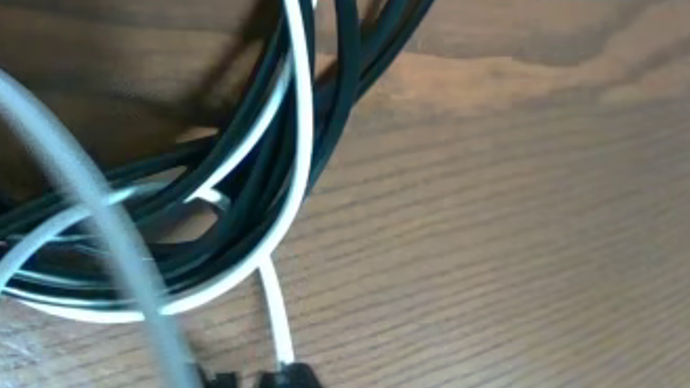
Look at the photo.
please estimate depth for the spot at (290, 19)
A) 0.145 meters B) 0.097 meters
A) 0.145 meters
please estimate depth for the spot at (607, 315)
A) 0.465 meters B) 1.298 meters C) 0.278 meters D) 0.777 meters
C) 0.278 meters
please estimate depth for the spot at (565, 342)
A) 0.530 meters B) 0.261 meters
B) 0.261 meters
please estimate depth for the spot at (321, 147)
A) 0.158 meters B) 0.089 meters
A) 0.158 meters
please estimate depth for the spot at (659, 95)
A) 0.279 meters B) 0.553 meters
A) 0.279 meters
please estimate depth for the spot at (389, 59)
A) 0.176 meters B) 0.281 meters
A) 0.176 meters
